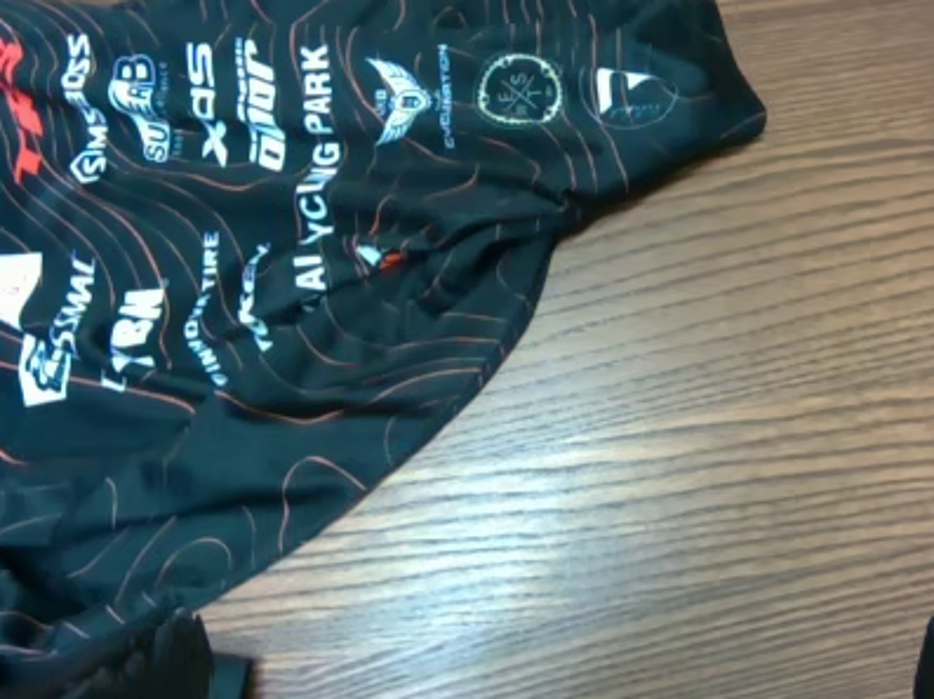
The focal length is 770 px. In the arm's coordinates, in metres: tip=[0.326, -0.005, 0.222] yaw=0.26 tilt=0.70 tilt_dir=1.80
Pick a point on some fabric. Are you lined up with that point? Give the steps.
Fabric: at (201, 203)
Going straight down, the gripper lands at: (546, 599)
Error right in the image: about -0.163 m
Error up in the image: about 0.173 m
Image right, in the arm's axes = (cos(yaw), sin(yaw)) = (cos(0.26), sin(0.26)) = (0.966, 0.257)
Image up, in the arm's axes = (-sin(yaw), cos(yaw)) = (-0.257, 0.966)
Move = error right * image right + error up * image up = -0.163 * (0.966, 0.257) + 0.173 * (-0.257, 0.966) = (-0.202, 0.125) m
Goal = tip + move = (0.326, -0.005) + (-0.202, 0.125) = (0.124, 0.120) m
Length of the move = sqrt((-0.202)^2 + 0.125^2) = 0.238 m
Lined up (within 0.02 m)? 0.238 >= 0.02, so no
